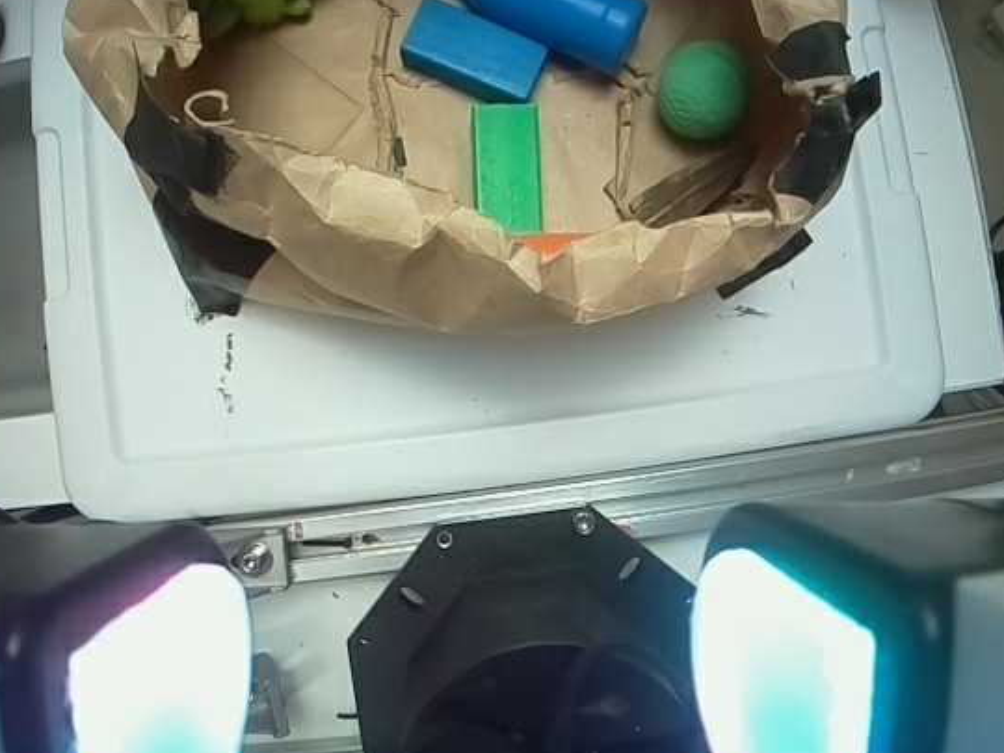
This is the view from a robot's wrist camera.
grip width for the ball:
38 millimeters.
viewer distance to the ball:
248 millimeters.
